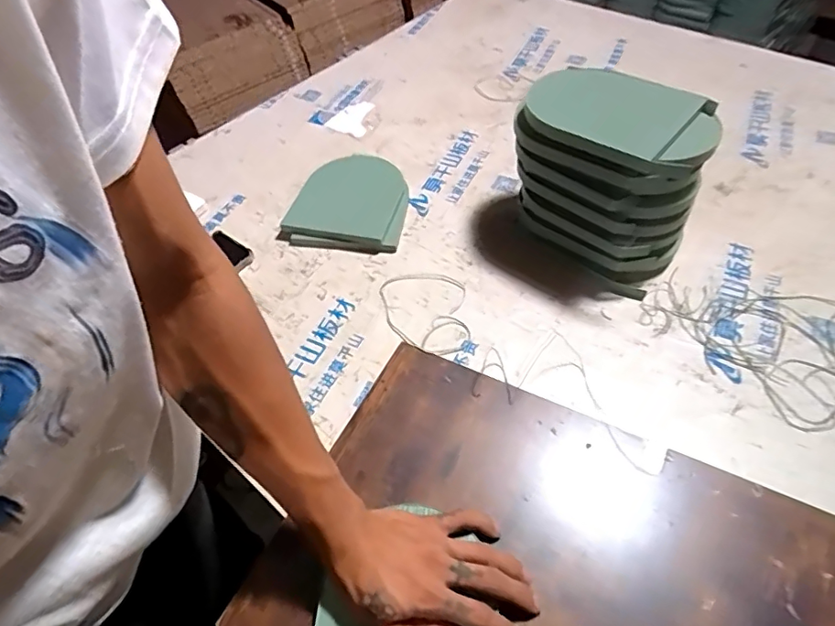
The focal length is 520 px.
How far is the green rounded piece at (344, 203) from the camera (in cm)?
76.1
